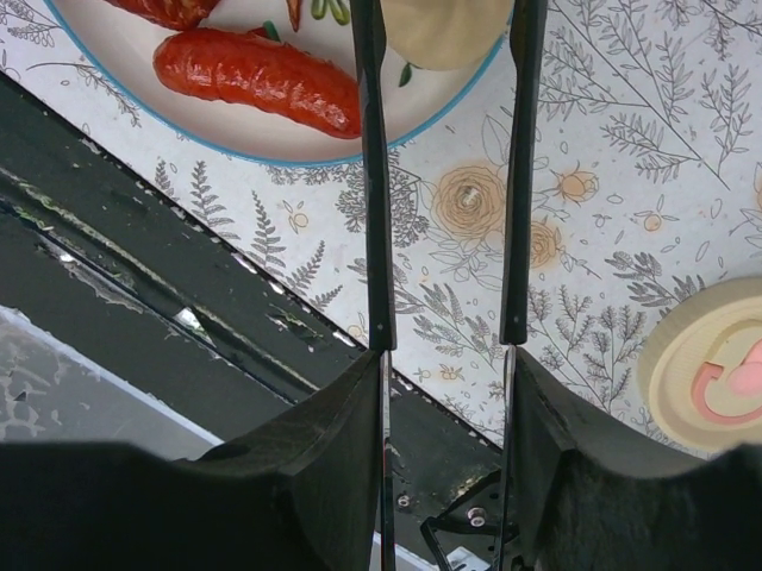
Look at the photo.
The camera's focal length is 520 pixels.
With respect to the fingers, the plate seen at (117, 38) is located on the left.
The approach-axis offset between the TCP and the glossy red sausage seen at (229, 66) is 120mm.
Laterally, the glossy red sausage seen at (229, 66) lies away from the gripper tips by 88mm left.
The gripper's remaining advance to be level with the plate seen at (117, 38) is 139mm.
